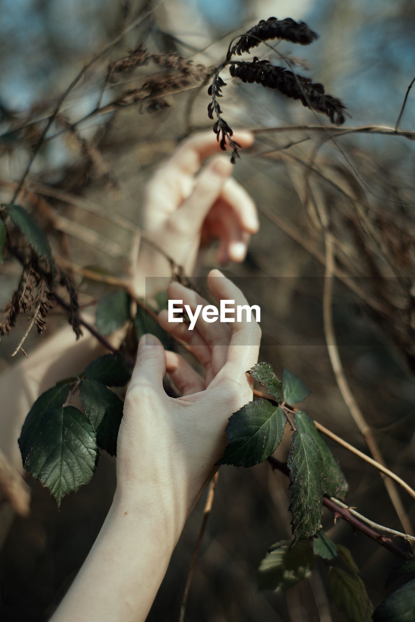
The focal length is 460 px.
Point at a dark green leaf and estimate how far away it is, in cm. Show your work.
Position in the image: (304, 486)
Edge pixels: (303, 433), (307, 537)
Span in pixels = sqrt((307 - 303)^2 + (537 - 433)^2) = 104 px
Physical span ≈ 6.3 cm
Depth = focal length * physical span / span in pixels = 460 * 6.3 / 104 = 27.9 cm
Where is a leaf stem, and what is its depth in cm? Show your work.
Position in the image: (348, 517)
Edge pixels: (267, 458), (406, 559)
Span in pixels = sqrt((406 - 267)^2 + (559 - 458)^2) = 172 px
Physical span ≈ 11.3 cm
Depth = focal length * physical span / span in pixels = 460 * 11.3 / 172 = 30.2 cm
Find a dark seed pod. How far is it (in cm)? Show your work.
Position in the image: (290, 86)
Edge pixels: (232, 64), (344, 110)
Span in pixels = sqrt((344 - 232)^2 + (110 - 64)^2) = 121 px
Physical span ≈ 7.0 cm
Depth = focal length * physical span / span in pixels = 460 * 7.0 / 121 = 26.6 cm
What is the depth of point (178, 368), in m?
0.363
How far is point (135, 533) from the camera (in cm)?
25.6
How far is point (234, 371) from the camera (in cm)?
30.3
